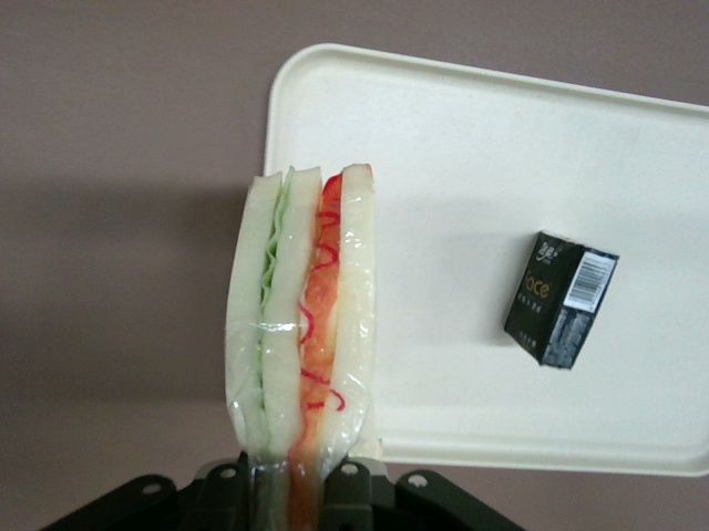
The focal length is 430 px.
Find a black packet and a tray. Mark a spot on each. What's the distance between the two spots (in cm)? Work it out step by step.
Black packet: pixel (559, 295), depth: about 24.3 cm
Tray: pixel (485, 157), depth: about 27.4 cm
Difference across the image: about 9.3 cm
Depth difference = 27.4 - 24.3 = 3.1 cm
Straight-line distance = sqrt(difference across the image^2 + depth difference^2) = sqrt(9.3^2 + 3.1^2) = 9.8 cm
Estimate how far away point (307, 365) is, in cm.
13.9
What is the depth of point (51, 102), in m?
0.246
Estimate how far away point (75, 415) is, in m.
0.294
